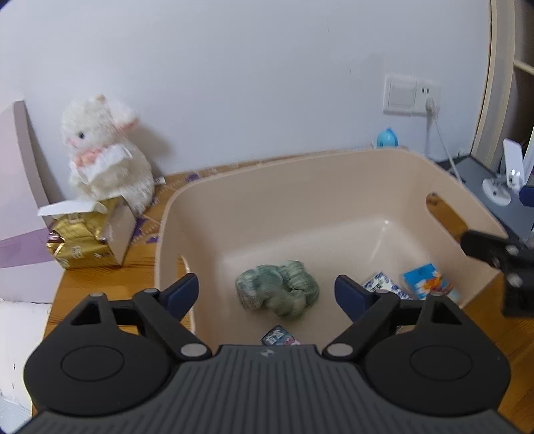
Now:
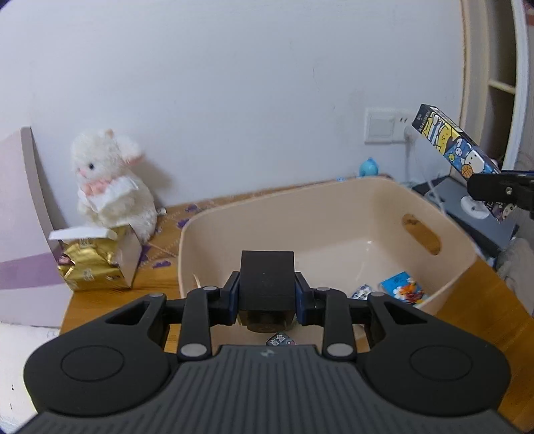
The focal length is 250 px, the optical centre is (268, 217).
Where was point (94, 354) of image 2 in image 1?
on the gripper
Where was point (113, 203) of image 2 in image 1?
[103, 173]
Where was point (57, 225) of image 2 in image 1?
[53, 199]
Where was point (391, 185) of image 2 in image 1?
[415, 159]
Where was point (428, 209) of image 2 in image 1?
[454, 188]
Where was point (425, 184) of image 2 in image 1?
[446, 162]
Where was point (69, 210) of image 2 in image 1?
[64, 182]
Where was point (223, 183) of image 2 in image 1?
[227, 150]
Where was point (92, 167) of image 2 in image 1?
[82, 136]
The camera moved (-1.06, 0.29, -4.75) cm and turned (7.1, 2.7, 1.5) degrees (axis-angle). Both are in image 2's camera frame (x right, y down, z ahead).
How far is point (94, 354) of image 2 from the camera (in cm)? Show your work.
In image 1: it moves with the camera, so can't triangulate
Depth ≈ 4.8 cm
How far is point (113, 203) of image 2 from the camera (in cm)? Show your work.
In image 1: (103, 173)
Lens distortion: too large to triangulate
Depth ≈ 36.7 cm
